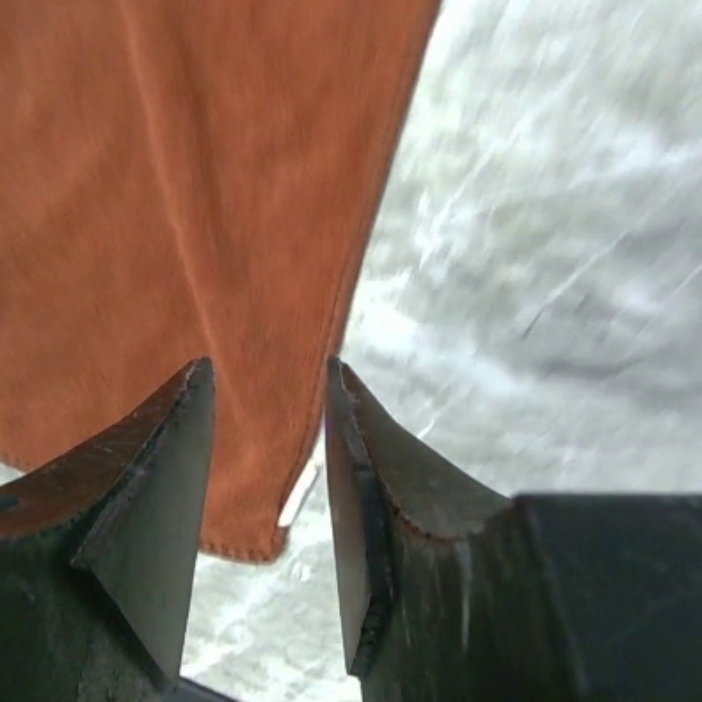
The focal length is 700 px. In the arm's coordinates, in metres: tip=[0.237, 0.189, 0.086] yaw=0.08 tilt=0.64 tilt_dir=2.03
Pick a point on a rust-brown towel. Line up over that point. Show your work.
Rust-brown towel: at (54, 127)
Spot straight below the gripper: (339, 287)
Gap right in the image ~ -0.091 m
Gap up in the image ~ 0.047 m
Image right, in the arm's axes = (cos(yaw), sin(yaw)) = (cos(0.08), sin(0.08)) = (0.997, 0.080)
Image up, in the arm's axes = (-sin(yaw), cos(yaw)) = (-0.080, 0.997)
Move = gap right * image right + gap up * image up = -0.091 * (0.997, 0.080) + 0.047 * (-0.080, 0.997) = (-0.094, 0.040) m
Target = tip + move = (0.237, 0.189) + (-0.094, 0.040) = (0.143, 0.229) m
Length of the move = sqrt((-0.094)**2 + 0.040**2) = 0.102 m
Lined up before moving (within 0.02 m)? 0.102 >= 0.02, so no
